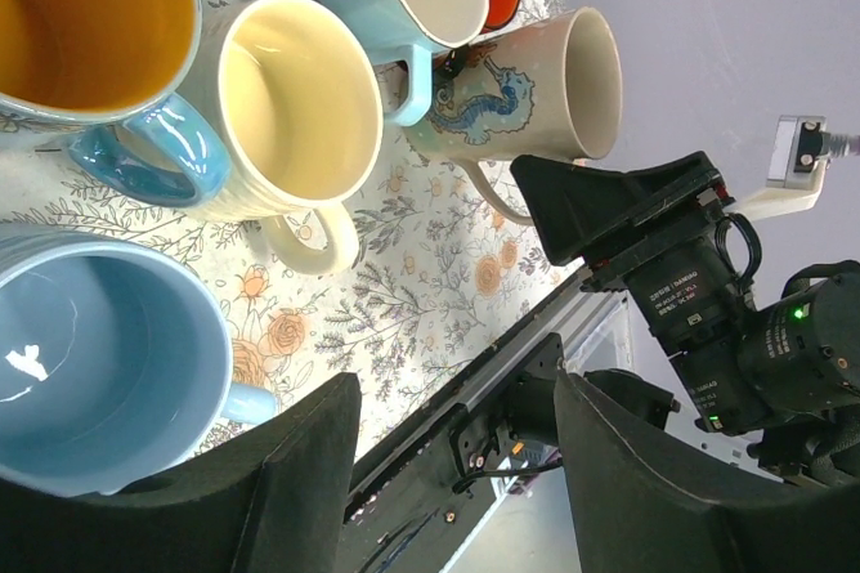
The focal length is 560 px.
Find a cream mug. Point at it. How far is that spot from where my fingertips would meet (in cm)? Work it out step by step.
Where the fingertips would meet: pixel (460, 377), depth ≈ 14.9 cm
Cream mug: pixel (532, 98), depth ≈ 33.7 cm
Ahead = object depth − fingertip depth = 33.7 − 14.9 = 18.8 cm
Right of the fingertips ≈ 4.1 cm
Down from the fingertips ≈ -14.6 cm
Straight-line distance = √(ahead² + right² + down²) = √(18.8² + 4.1² + (-14.6)²) = 24.2 cm
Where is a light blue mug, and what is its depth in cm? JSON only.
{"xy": [411, 25], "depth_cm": 26.1}
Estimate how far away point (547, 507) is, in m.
0.647
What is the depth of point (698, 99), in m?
0.625
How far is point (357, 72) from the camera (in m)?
0.274
